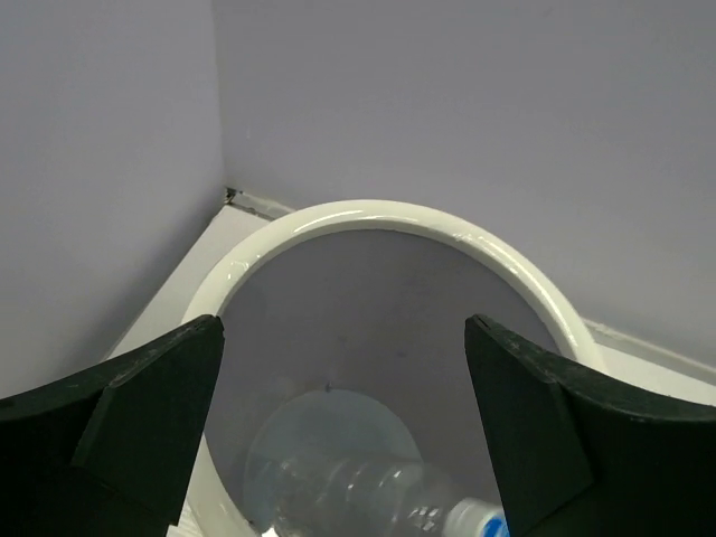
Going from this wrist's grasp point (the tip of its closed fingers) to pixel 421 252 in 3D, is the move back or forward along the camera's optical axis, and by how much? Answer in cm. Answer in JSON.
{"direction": "forward", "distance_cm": 19.1}

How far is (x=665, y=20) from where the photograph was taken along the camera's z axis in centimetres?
37.2

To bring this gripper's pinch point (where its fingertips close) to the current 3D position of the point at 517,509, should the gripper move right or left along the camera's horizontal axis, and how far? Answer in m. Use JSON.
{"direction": "right", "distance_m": 0.043}

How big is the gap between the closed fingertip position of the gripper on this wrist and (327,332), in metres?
0.219

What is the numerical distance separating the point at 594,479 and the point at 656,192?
0.525 meters

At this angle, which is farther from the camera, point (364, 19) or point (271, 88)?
point (271, 88)

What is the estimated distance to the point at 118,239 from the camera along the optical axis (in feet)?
1.543

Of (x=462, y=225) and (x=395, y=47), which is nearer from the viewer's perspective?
(x=462, y=225)

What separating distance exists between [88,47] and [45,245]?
0.550ft

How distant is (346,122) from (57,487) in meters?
0.523

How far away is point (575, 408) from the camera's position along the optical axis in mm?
76

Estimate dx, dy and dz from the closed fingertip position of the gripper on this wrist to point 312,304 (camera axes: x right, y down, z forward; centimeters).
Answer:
(-3.2, 0.7, 19.1)

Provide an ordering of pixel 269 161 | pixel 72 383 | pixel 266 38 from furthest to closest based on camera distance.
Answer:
pixel 269 161, pixel 266 38, pixel 72 383

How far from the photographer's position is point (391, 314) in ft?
1.218

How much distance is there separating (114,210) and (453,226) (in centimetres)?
34.6

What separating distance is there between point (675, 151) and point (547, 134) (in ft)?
0.416

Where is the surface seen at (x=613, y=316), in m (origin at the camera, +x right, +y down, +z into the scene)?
(0.373, 0.061, 0.642)

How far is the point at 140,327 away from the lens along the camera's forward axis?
0.520m

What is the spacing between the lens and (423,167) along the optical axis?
0.557 metres

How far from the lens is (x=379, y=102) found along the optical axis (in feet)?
1.669

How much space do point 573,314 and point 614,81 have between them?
26.5 centimetres

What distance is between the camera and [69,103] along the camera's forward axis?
13.48 inches

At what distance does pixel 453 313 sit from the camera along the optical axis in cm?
35.6

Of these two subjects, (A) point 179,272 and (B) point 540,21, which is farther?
(A) point 179,272

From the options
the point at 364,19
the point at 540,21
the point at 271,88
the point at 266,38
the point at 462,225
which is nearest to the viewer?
the point at 462,225

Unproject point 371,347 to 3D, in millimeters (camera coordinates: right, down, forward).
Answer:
(9, 64, 385)

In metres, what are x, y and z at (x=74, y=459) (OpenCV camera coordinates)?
(-0.049, 0.032, 0.074)
